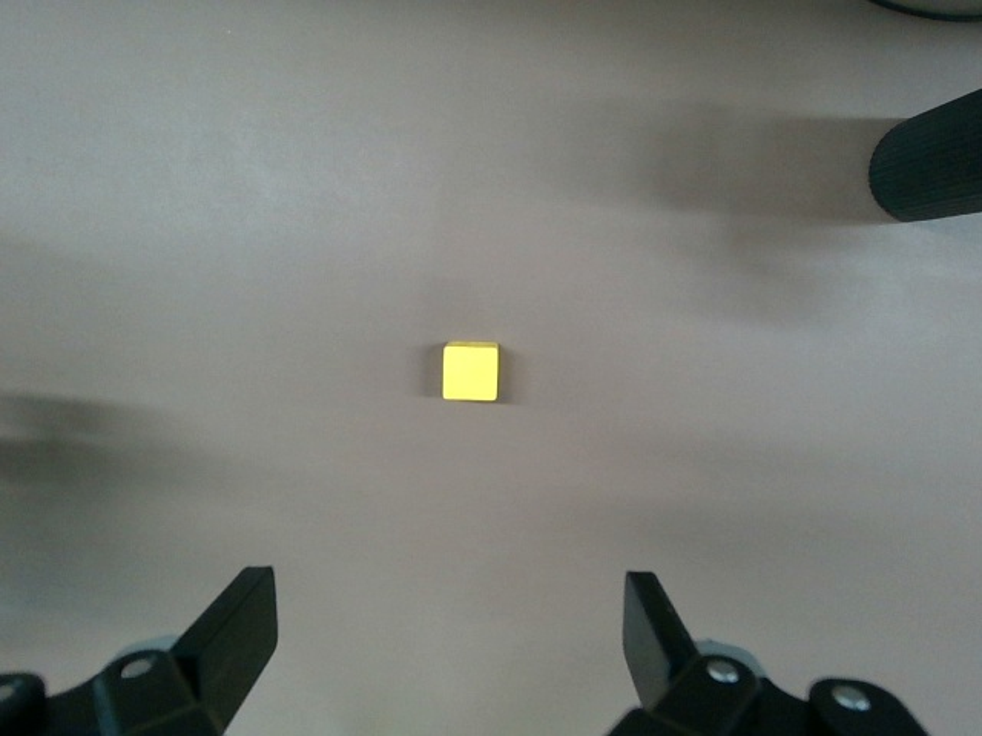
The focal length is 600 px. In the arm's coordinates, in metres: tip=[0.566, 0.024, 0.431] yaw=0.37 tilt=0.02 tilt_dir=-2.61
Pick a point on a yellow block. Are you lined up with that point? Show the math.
Yellow block: pixel (468, 364)
Where the gripper would land: (488, 385)
Offset right in the picture ≈ -0.018 m
Offset up in the picture ≈ 0.020 m
Picture right, in the arm's axes = (cos(yaw), sin(yaw)) = (cos(0.37), sin(0.37)) = (0.932, 0.362)
Picture up, in the arm's axes = (-sin(yaw), cos(yaw)) = (-0.362, 0.932)
Move = offset right * picture right + offset up * picture up = -0.018 * (0.932, 0.362) + 0.020 * (-0.362, 0.932) = (-0.024, 0.012) m
Target = tip + move = (0.566, 0.024) + (-0.024, 0.012) = (0.542, 0.036) m
Length of the move = sqrt((-0.024)^2 + 0.012^2) = 0.027 m
Lined up (within 0.02 m)? 0.027 >= 0.02, so no
